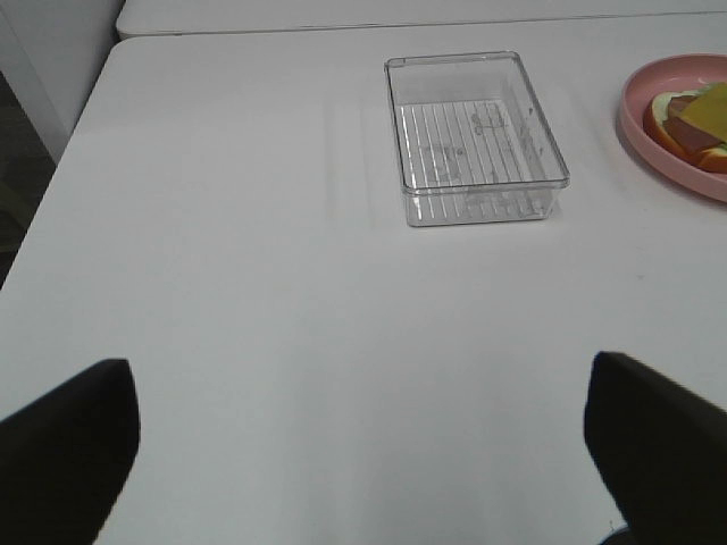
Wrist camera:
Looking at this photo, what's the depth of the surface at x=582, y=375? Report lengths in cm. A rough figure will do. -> 39
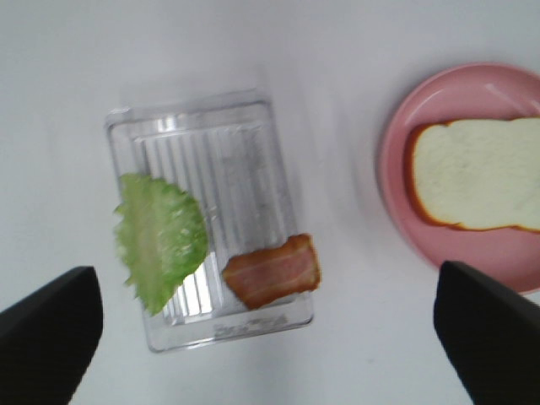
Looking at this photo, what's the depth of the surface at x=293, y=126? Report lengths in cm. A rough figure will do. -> 39
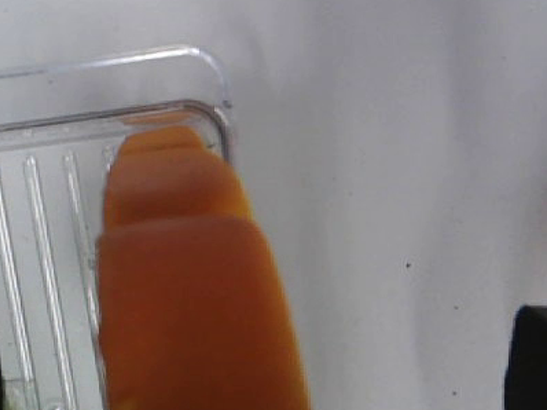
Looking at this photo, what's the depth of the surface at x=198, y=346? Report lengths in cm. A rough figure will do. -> 6
